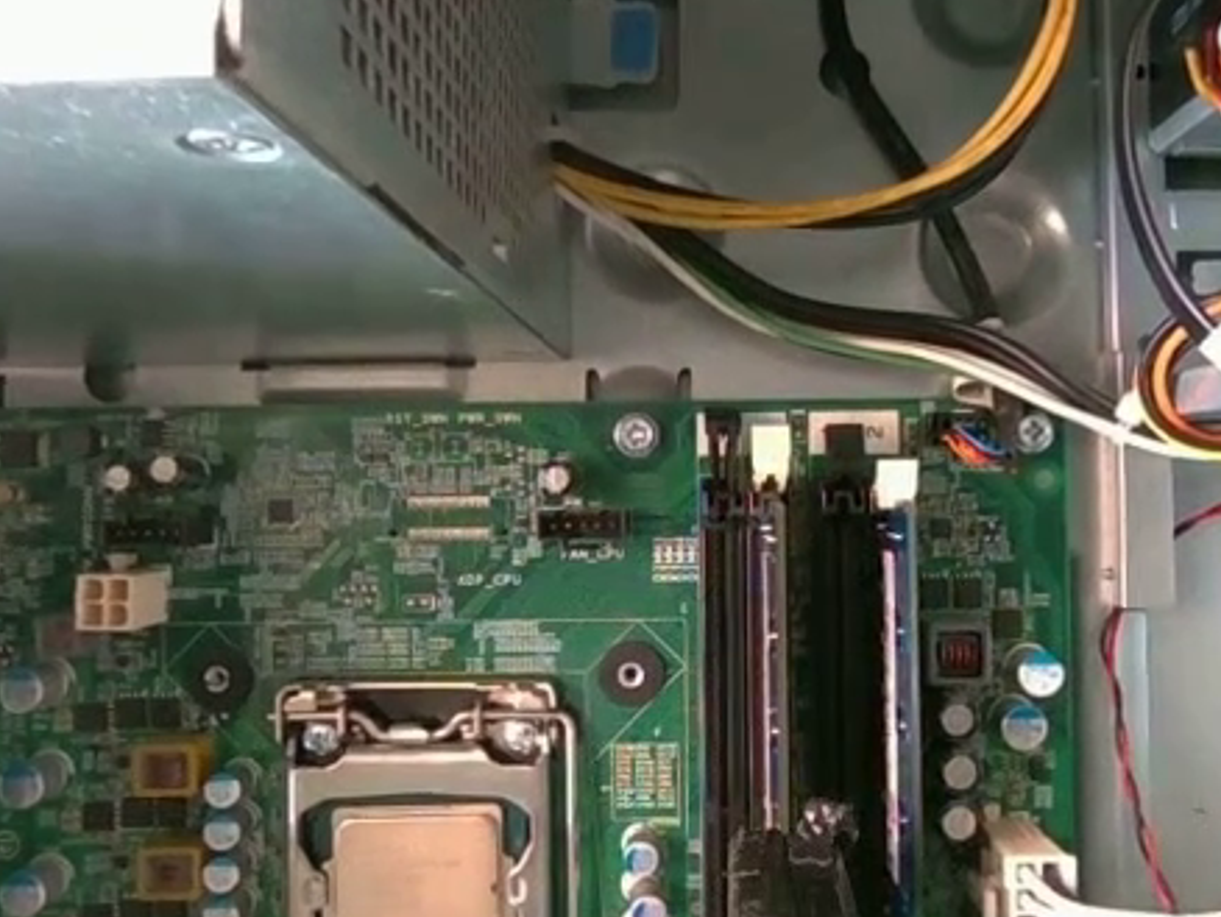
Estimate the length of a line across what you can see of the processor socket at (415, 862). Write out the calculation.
True size ≈ 5.0 cm
Edge pixels: (289, 868), (578, 855)
Size in pixels = sqrt((578 - 289)^2 + (868 - 855)^2) = 289 px
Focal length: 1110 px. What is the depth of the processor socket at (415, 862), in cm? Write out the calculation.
Distance = focal length * true size / size in pixels = 1110 * 5.0 / 289 = 19.2 cm
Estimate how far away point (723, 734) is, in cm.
18.4
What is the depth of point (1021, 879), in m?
0.176
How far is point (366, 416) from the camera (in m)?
0.202
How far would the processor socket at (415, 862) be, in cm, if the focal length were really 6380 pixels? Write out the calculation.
Distance = focal length * true size / size in pixels = 6380 * 5.0 / 289 = 110.4 cm
